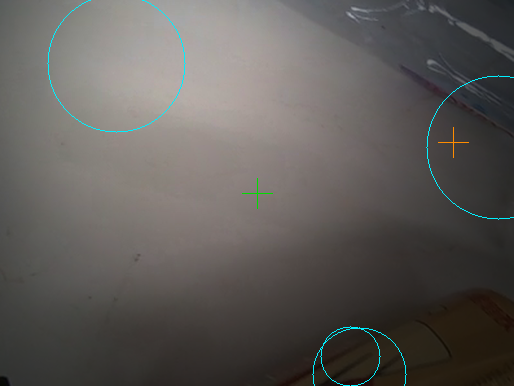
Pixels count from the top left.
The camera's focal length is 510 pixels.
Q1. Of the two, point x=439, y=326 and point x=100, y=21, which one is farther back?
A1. point x=100, y=21

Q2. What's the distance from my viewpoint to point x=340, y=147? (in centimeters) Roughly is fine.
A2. roughly 22 centimetres

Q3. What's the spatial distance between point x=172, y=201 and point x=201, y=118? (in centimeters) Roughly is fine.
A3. roughly 4 centimetres

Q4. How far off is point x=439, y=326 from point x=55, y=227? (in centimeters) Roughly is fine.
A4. roughly 14 centimetres

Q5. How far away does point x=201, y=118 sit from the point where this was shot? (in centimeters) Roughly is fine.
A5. roughly 22 centimetres

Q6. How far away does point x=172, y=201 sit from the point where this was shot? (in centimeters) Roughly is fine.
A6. roughly 21 centimetres

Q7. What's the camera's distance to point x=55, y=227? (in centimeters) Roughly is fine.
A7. roughly 20 centimetres

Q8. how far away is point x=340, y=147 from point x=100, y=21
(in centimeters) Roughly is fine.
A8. roughly 12 centimetres

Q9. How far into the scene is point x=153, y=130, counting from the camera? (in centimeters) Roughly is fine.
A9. roughly 21 centimetres

